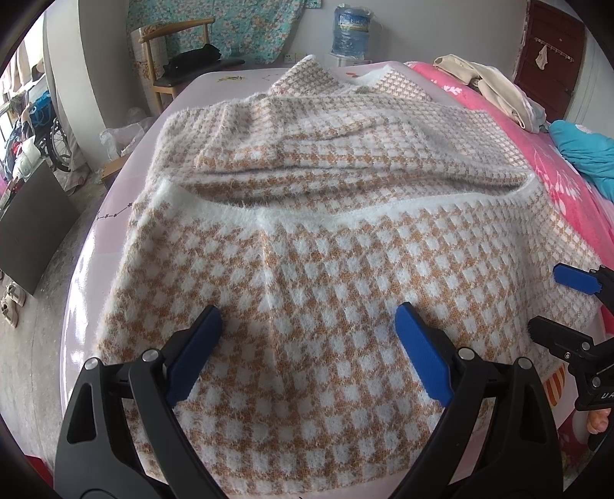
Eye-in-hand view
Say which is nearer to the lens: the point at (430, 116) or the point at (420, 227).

the point at (420, 227)

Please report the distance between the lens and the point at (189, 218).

~132 millimeters

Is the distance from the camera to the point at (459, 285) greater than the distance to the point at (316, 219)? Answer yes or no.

no

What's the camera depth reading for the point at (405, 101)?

~253 millimeters

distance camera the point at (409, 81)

~303 millimeters

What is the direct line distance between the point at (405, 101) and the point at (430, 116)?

~41 millimeters

